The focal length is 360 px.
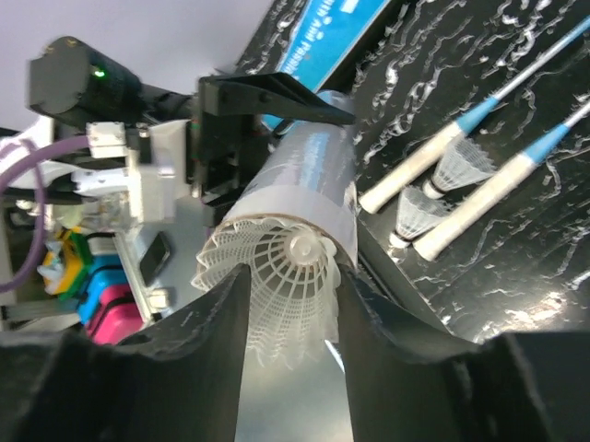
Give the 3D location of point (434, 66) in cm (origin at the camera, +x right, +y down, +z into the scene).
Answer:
(18.2, -21.2, 47.9)

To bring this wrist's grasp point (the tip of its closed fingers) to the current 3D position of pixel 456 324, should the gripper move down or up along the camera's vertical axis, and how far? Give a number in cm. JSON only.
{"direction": "down", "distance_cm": 10.5}

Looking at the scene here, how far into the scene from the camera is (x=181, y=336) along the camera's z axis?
0.08 metres

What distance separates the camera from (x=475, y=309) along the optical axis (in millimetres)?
436

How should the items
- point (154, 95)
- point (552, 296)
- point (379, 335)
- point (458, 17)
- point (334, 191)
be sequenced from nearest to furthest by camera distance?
point (379, 335)
point (334, 191)
point (154, 95)
point (552, 296)
point (458, 17)

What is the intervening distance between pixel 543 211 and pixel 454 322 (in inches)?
6.58

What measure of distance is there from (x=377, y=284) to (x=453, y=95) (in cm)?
27.4

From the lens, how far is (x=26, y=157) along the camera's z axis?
7.92 inches

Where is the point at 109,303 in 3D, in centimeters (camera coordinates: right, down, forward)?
(-100.0, 41.5, 189.2)

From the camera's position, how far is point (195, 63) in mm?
747

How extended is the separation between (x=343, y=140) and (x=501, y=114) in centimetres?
27.2

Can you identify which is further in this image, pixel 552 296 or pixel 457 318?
pixel 457 318

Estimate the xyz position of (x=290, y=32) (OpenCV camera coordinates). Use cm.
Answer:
(-1.4, -34.6, 64.5)

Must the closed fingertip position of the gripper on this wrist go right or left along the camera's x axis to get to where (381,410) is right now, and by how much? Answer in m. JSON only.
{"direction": "right", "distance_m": 0.017}

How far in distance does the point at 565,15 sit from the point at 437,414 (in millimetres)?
507

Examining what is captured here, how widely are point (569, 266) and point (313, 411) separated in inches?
16.41

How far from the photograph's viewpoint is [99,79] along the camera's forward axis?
0.25 metres

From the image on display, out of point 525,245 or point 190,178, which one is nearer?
point 190,178

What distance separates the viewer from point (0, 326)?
6.265 ft

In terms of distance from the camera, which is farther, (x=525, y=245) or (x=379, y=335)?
(x=525, y=245)

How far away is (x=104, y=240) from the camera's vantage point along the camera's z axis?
213.4 cm

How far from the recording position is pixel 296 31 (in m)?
0.62

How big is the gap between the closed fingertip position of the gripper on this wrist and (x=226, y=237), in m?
0.03

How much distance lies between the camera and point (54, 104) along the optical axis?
9.96 inches

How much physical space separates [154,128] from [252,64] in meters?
0.53

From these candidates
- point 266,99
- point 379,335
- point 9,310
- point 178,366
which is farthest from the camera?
point 9,310

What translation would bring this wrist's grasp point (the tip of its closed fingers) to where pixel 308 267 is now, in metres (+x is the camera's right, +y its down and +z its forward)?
(0.006, 0.001, 0.025)
